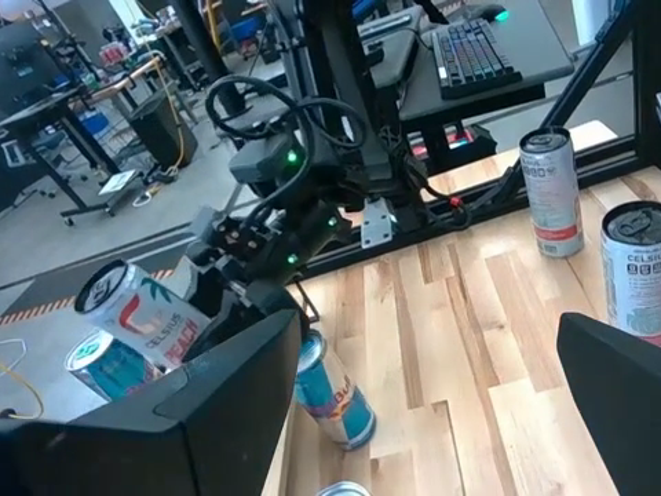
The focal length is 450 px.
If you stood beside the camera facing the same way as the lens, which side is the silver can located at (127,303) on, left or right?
left
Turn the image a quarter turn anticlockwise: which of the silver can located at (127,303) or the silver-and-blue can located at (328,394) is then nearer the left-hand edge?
the silver can
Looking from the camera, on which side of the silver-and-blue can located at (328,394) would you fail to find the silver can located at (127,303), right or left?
right
